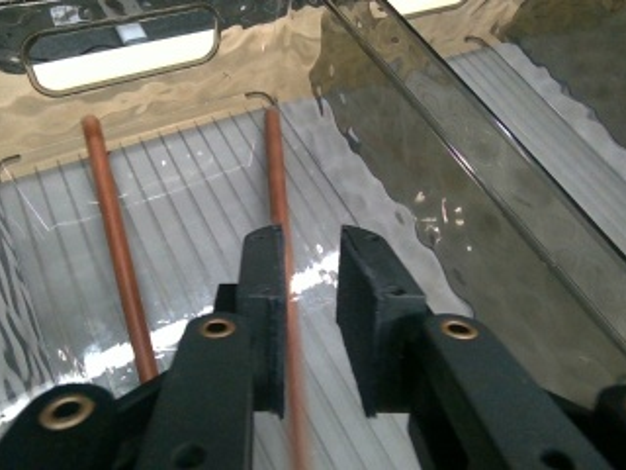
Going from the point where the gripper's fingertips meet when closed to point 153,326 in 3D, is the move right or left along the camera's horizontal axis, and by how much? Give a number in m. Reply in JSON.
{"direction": "left", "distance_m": 0.064}

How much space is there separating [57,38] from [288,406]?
17.3 cm

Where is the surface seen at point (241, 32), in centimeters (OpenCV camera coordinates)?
(-3.5, -9.8, 20.3)

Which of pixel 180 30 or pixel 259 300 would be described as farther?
pixel 180 30

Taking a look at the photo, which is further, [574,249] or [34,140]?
[34,140]

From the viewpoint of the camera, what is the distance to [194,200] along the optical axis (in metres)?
0.201

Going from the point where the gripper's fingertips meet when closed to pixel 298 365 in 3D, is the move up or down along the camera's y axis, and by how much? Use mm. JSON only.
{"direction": "down", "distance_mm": 46}

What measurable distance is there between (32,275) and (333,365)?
131 millimetres

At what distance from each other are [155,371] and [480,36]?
0.994 feet

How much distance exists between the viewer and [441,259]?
17.4cm

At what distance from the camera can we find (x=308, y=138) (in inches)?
9.05

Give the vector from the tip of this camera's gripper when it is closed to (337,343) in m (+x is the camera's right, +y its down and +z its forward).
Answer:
(0.011, 0.039, 0.070)

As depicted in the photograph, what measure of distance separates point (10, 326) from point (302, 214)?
130 millimetres

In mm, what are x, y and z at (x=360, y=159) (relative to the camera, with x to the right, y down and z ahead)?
(21, -34, 196)

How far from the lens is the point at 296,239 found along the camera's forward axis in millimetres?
203

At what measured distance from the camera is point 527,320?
14.9 centimetres

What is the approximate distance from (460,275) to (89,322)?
5.81 inches

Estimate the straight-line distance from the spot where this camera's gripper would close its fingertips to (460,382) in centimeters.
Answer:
5.9

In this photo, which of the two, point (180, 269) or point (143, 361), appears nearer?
point (143, 361)

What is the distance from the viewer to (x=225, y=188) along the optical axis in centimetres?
20.7

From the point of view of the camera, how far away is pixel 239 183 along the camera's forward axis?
0.692ft

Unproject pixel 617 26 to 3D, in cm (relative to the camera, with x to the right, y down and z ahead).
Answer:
(16.9, -11.6, 25.2)

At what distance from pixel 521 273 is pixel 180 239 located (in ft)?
0.445

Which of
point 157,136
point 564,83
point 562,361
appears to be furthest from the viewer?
point 564,83

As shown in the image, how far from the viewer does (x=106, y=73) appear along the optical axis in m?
0.183

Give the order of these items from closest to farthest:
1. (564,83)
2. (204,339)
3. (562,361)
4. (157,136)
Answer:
(204,339) → (562,361) → (157,136) → (564,83)

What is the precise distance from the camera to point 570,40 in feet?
0.918
